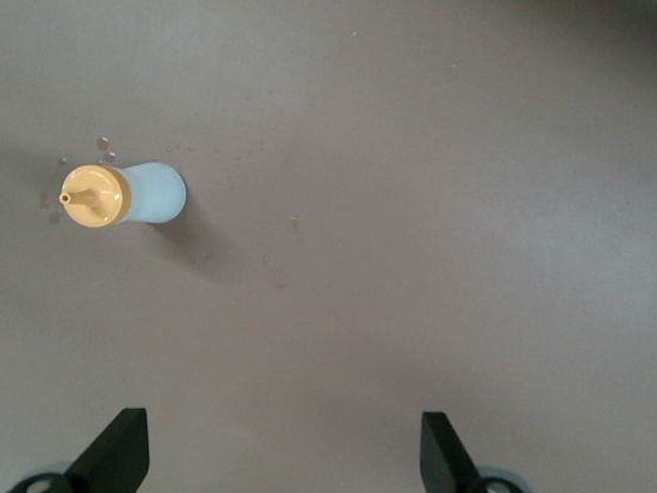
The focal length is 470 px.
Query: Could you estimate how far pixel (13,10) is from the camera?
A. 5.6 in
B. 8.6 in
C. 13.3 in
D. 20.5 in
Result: D.
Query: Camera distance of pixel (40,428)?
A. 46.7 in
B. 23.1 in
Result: B.
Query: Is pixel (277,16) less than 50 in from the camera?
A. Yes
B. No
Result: A.
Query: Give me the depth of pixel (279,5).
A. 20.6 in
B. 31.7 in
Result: A.
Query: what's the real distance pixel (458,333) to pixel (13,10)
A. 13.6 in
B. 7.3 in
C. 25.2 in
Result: C.
